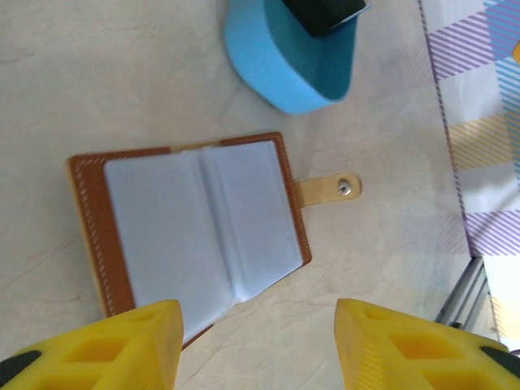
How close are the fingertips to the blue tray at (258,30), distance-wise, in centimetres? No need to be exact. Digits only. 17
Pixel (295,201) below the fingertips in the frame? no
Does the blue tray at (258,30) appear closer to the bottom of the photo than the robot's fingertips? no
